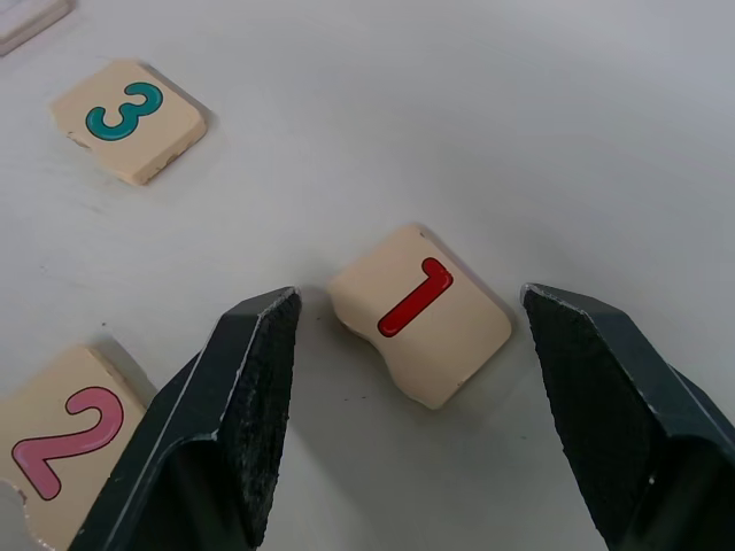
Operator: quick q: point 641,383 under 38 mm from the cam? (Y/N)
Robot: N
Operator: i need the depth for point 122,162
Answer in mm. No need to be exact. Digits only.
Robot: 114
Operator: distance from camera to point 264,309, in mm? No need to be exact. Digits only.
Robot: 87
Operator: What is the distance between the camera and point 442,325, in mm? No need to be exact. Digits only.
Robot: 99
